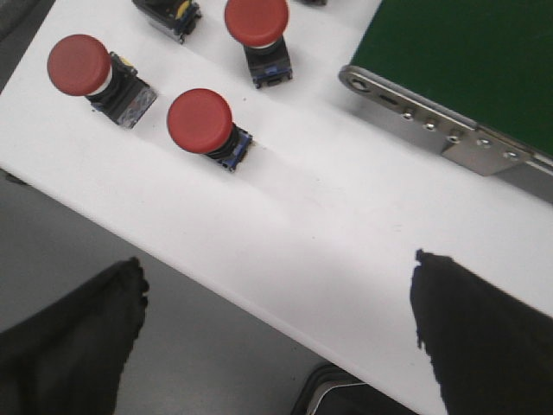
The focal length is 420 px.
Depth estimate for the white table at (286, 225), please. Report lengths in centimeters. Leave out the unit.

30.6

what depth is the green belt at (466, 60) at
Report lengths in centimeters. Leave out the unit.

24.0

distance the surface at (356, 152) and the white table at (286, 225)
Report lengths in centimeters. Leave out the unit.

7.3

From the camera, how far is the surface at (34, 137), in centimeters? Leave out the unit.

33.1

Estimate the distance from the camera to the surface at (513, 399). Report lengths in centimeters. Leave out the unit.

7.4

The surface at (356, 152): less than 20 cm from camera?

No.

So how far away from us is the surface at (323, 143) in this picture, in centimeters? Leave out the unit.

31.1

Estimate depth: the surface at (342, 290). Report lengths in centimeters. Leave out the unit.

29.7

